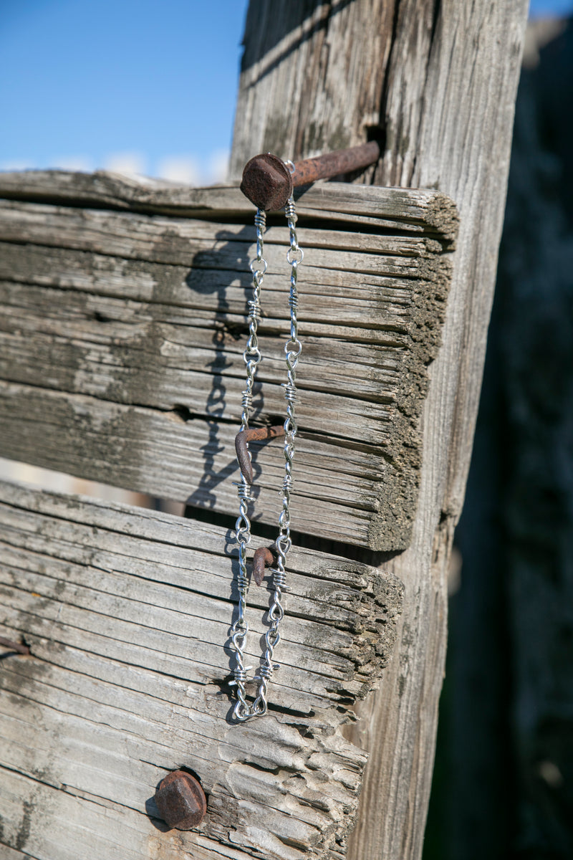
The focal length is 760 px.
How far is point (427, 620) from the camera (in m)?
0.355
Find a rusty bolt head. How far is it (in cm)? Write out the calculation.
Pixel: (267, 181)
Opposite edges: (258, 155), (276, 209)
Apparent size = √((276 - 258)² + (209 - 155)²) = 57 px
True size ≈ 2.3 cm
Depth = focal length · true size / apparent size = 760 · 2.3 / 57 = 30.7 cm
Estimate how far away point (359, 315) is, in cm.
33.7
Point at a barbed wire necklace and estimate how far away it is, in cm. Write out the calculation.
Pixel: (287, 480)
Opposite edges: (248, 717), (287, 162)
Apparent size = √((287 - 248)² + (717 - 162)²) = 556 px
True size ≈ 23.6 cm
Depth = focal length · true size / apparent size = 760 · 23.6 / 556 = 32.3 cm
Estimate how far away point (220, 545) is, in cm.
34.0
